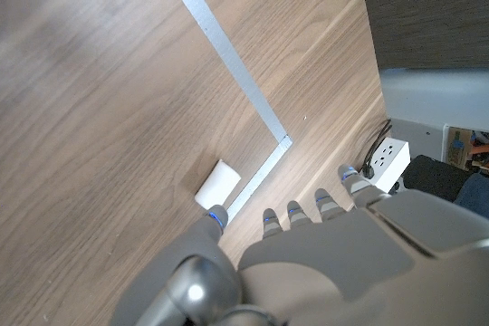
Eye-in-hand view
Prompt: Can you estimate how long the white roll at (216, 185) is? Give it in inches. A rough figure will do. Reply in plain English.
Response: 2 inches.

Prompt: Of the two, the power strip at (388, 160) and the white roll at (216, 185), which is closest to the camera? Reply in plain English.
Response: The white roll is in front.

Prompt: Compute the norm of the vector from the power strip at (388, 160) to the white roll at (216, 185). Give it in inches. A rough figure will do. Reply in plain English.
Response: roughly 14 inches

